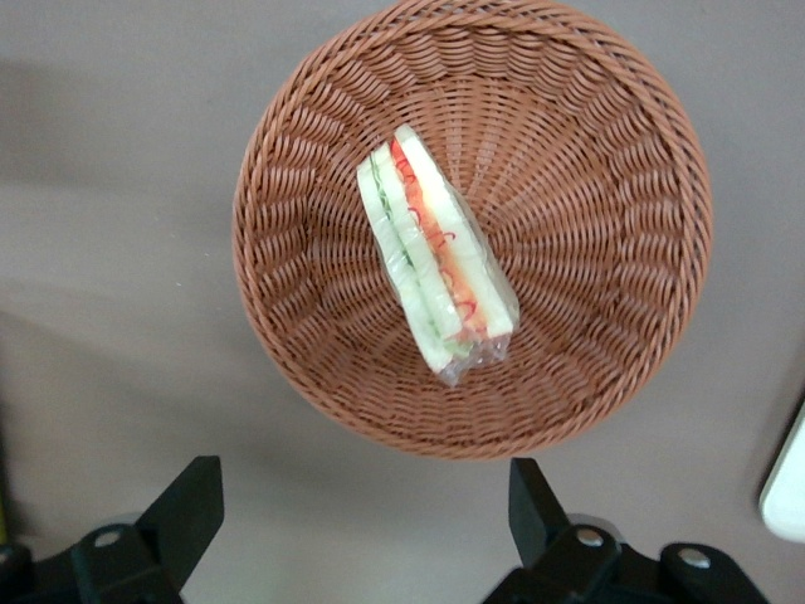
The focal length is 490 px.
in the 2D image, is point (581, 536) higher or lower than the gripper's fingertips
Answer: Lower.
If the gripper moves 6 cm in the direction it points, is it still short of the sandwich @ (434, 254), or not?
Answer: Yes.
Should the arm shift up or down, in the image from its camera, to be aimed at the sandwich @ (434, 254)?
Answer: up
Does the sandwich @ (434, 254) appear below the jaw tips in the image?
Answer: No.
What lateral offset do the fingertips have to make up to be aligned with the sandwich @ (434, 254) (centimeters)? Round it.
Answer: 3 to the right
